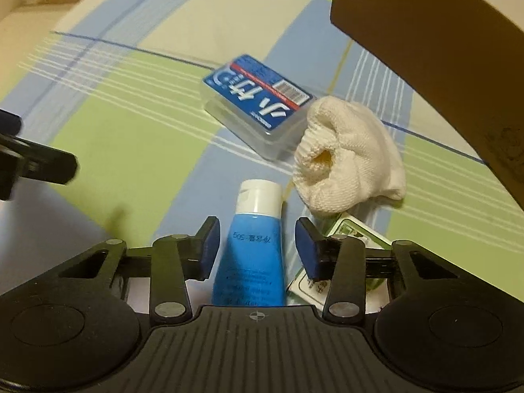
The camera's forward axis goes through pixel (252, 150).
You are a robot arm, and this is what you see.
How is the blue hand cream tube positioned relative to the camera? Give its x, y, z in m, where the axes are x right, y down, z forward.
(-0.004, 0.071, 0.158)
